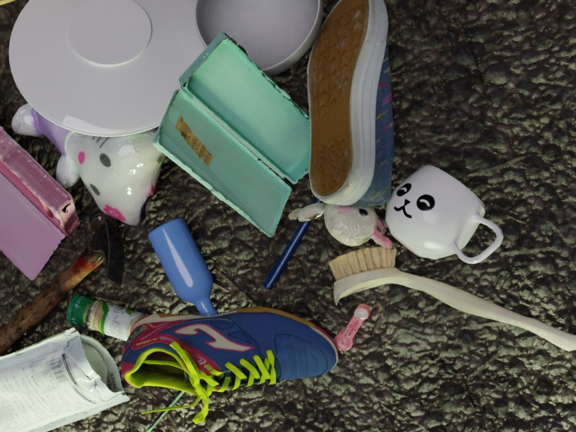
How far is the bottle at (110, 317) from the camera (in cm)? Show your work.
Opposite edges: (67, 306), (133, 326)
Actual size across the view ≈ 8.5 cm
Apparent size = sqrt((133 - 67)^2 + (326 - 306)^2) = 69 px
Focal length ≈ 690 px
Distance = focal length * actual size / apparent size = 690 * 8.5 / 69 = 85.0 cm
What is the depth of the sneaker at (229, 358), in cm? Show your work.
Opposite edges: (121, 373), (338, 355)
Actual size across the view ≈ 24.3 cm
Apparent size = sqrt((338 - 121)^2 + (373 - 355)^2) = 218 px
Distance = focal length * actual size / apparent size = 690 * 24.3 / 218 = 76.9 cm
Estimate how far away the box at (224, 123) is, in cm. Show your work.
Opposite edges: (180, 76), (304, 176)
Actual size across the view ≈ 16.5 cm
Apparent size = sqrt((304 - 180)^2 + (176 - 76)^2) = 159 px
Distance = focal length * actual size / apparent size = 690 * 16.5 / 159 = 71.6 cm
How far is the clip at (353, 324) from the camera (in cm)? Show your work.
Opposite edges: (369, 305), (338, 349)
Actual size across the view ≈ 6.1 cm
Apparent size = sqrt((369 - 338)^2 + (349 - 305)^2) = 54 px
Distance = focal length * actual size / apparent size = 690 * 6.1 / 54 = 77.9 cm
